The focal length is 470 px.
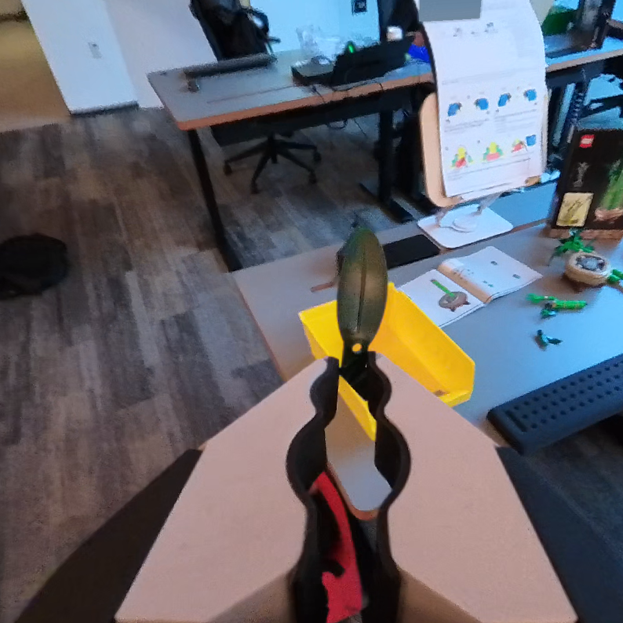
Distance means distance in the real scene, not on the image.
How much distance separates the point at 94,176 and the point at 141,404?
7.827 feet

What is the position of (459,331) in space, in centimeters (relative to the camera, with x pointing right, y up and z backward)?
(32.6, -4.9, -99.7)

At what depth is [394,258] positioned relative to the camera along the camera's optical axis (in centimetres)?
124.6

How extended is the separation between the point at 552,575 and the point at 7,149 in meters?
5.006

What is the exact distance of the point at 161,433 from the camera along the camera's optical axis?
1.759 meters

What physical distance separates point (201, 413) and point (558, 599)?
6.088 feet

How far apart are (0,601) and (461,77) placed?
1840 mm

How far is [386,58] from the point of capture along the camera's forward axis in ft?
7.433

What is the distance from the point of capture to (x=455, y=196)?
1.171 metres

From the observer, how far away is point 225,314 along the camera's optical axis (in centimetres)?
231.2

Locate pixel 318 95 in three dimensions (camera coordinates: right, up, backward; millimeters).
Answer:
(49, 871, -2179)

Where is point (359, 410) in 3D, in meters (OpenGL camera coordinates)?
(0.083, -0.170, -0.770)

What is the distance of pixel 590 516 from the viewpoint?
4.253 ft

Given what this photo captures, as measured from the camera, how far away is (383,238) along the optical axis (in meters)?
1.332

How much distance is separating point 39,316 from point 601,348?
7.976 ft

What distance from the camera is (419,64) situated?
8.055 feet

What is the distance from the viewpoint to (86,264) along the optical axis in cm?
278.1
